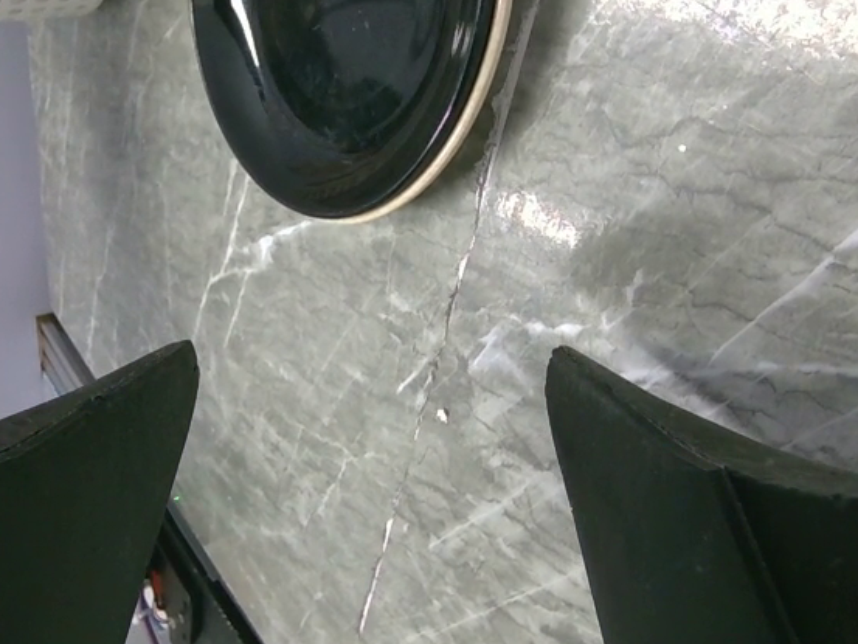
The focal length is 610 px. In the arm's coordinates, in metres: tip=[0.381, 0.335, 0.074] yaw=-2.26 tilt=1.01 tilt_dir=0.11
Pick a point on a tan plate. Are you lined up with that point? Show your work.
Tan plate: pixel (472, 103)
Where the gripper would land, going straight down: (515, 313)
Offset right in the picture ≈ -0.001 m
Offset up in the picture ≈ 0.061 m
Picture right, in the arm's axes = (cos(yaw), sin(yaw)) = (cos(-2.26), sin(-2.26)) = (-0.636, -0.772)
Picture up, in the arm's axes = (-sin(yaw), cos(yaw)) = (0.772, -0.636)
Move = offset right × picture right + offset up × picture up = -0.001 × (-0.636, -0.772) + 0.061 × (0.772, -0.636) = (0.048, -0.038) m
Goal = tip + move = (0.381, 0.335) + (0.048, -0.038) = (0.429, 0.297) m
Length of the move = √(0.048² + (-0.038)²) = 0.061 m
Lined up (within 0.02 m)? 0.061 ≥ 0.02, so no
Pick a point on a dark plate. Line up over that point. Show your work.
Dark plate: pixel (343, 22)
Where the gripper would land, going straight down: (515, 313)
Offset right in the picture ≈ -0.064 m
Offset up in the picture ≈ 0.090 m
Picture right, in the arm's axes = (cos(yaw), sin(yaw)) = (cos(-2.26), sin(-2.26)) = (-0.636, -0.772)
Picture up, in the arm's axes = (-sin(yaw), cos(yaw)) = (0.772, -0.636)
Move = offset right × picture right + offset up × picture up = -0.064 × (-0.636, -0.772) + 0.090 × (0.772, -0.636) = (0.110, -0.008) m
Goal = tip + move = (0.381, 0.335) + (0.110, -0.008) = (0.491, 0.327) m
Length of the move = √(0.110² + (-0.008)²) = 0.110 m
Lined up before moving (within 0.02 m)? 0.110 ≥ 0.02, so no
